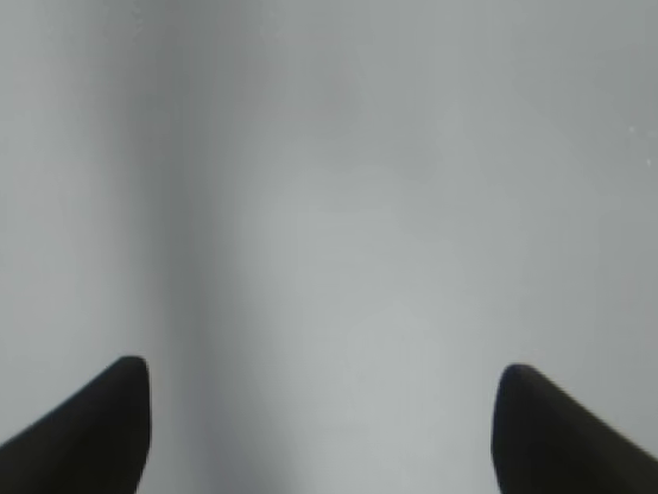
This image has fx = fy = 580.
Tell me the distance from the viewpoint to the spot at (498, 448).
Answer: Approximately 119 millimeters.
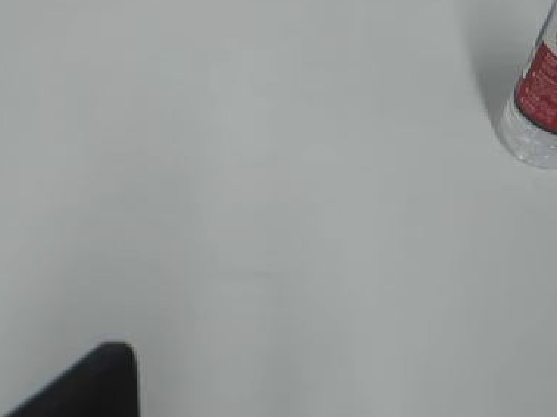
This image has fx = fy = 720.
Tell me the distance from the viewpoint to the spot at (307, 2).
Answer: Approximately 556 millimeters.
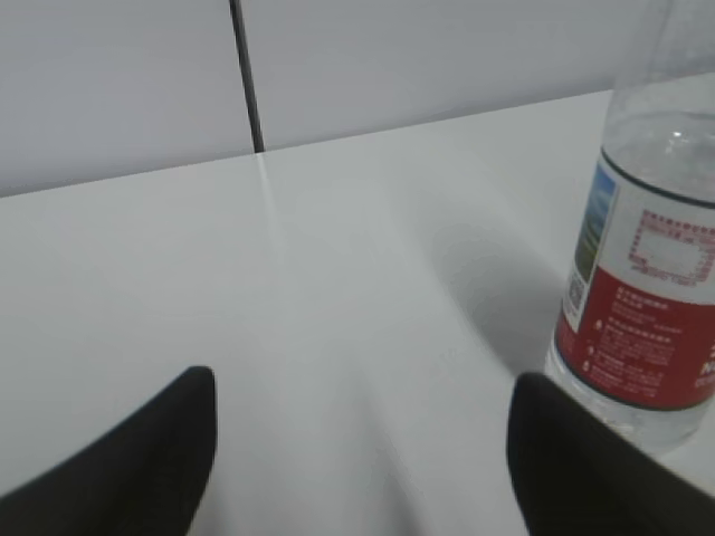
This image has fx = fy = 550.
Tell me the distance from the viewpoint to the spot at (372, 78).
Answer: Approximately 471 millimeters.
